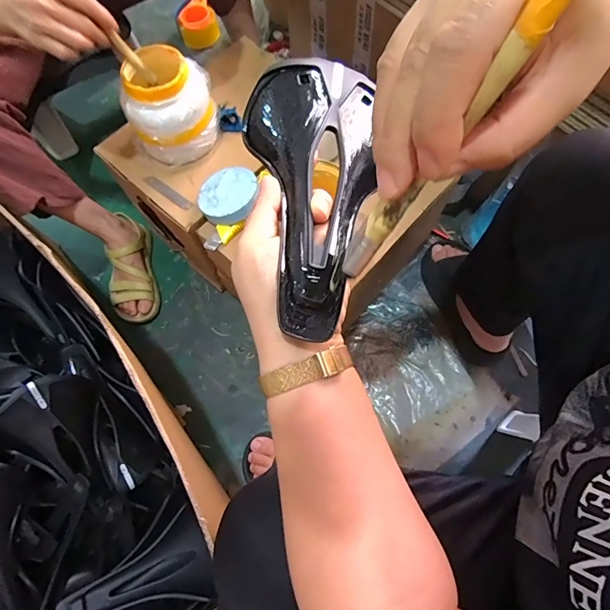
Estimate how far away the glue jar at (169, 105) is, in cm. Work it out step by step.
Edges: (169, 45), (169, 165)
True span ≈ 19.0 cm
Span in pixels = 165 − 45 = 120 px
Focal length ≈ 390 px
Depth = focal length × true span ÷ span in pixels = 390 × 19.0 ÷ 120 = 61.8 cm
